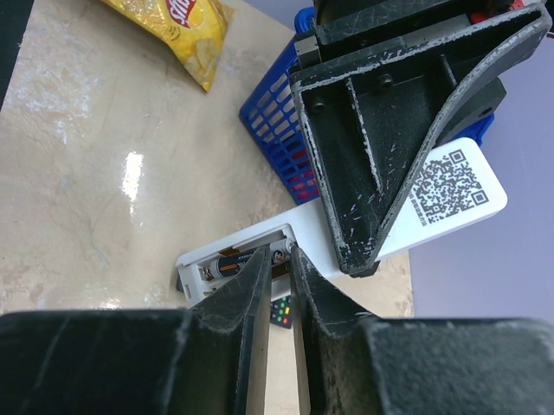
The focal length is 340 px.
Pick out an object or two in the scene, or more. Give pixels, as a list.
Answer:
- battery (238, 261)

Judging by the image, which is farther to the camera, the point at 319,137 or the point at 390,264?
the point at 390,264

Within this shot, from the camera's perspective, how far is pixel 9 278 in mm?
329

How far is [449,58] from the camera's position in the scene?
0.140 m

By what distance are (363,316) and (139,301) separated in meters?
0.375

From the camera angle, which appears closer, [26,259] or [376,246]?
[376,246]

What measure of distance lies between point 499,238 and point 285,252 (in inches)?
22.73

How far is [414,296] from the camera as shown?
0.701 metres

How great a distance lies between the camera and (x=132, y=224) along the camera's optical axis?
40.7 centimetres

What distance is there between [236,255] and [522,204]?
59.4 cm

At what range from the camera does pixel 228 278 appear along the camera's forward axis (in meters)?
0.159

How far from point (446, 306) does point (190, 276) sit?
615 millimetres

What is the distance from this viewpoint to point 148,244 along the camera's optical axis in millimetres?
413

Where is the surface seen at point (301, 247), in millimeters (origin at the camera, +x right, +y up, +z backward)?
(8, -16, -152)

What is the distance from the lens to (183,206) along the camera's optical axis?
1.476 ft

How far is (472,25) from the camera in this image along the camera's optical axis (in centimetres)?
14.2

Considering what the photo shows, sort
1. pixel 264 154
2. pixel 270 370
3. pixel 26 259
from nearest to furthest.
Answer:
pixel 26 259 < pixel 270 370 < pixel 264 154

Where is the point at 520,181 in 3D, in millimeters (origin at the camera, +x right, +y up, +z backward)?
(409, 55, -581)
